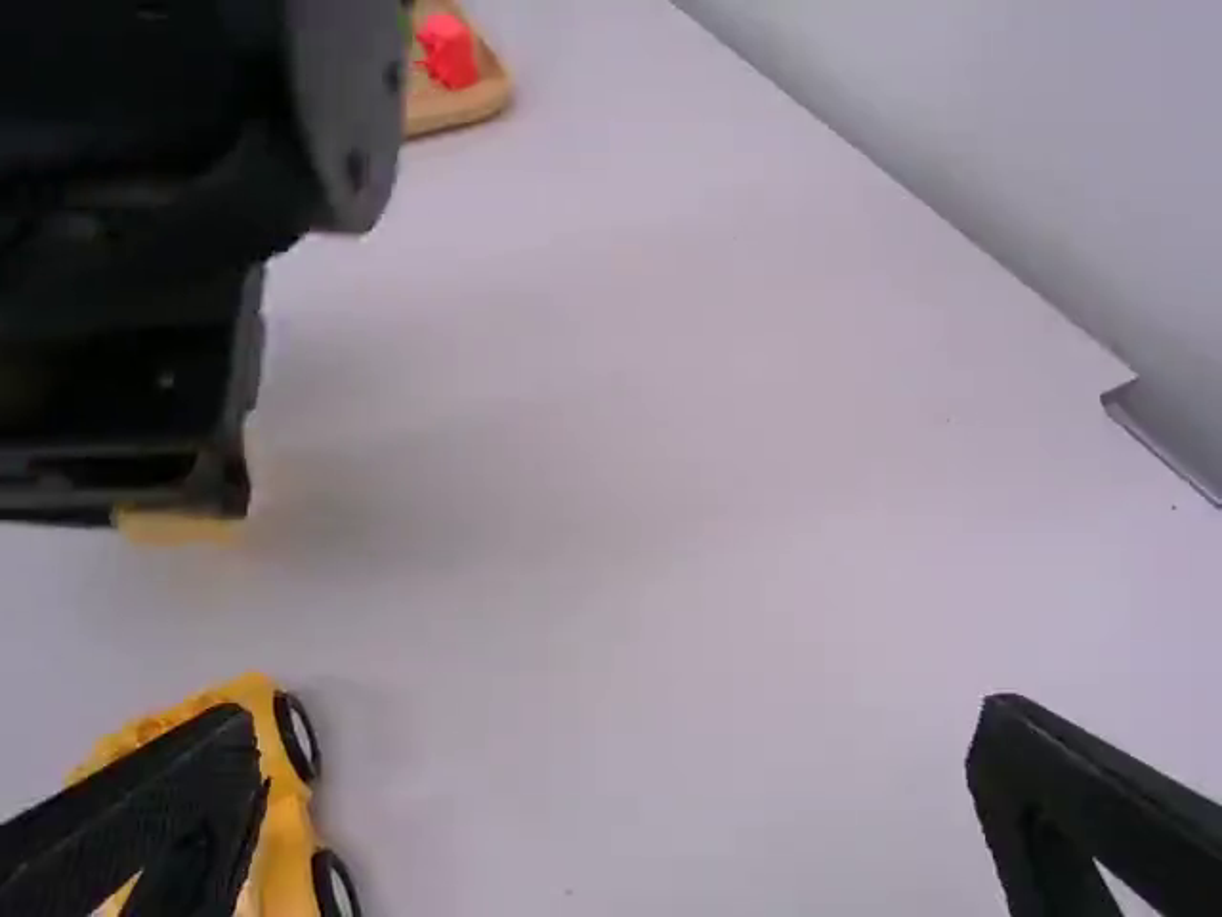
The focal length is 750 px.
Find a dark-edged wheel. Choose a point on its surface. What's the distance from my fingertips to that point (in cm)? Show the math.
Where the fingertips would meet: at (618, 742), depth ≈ 9.5 cm
Dark-edged wheel: at (298, 736), depth ≈ 21.7 cm
Ahead = object depth - fingertip depth = 21.7 - 9.5 = 12.2 cm
Right of the fingertips ≈ -9.2 cm
Down from the fingertips ≈ 4.4 cm
Distance = √(ahead² + right² + down²) = √(12.2² + (-9.2)² + 4.4²) = 15.9 cm
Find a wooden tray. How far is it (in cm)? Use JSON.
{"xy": [434, 109], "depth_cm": 44.4}
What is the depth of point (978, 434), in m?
0.308
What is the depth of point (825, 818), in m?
0.221
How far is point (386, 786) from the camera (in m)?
0.227
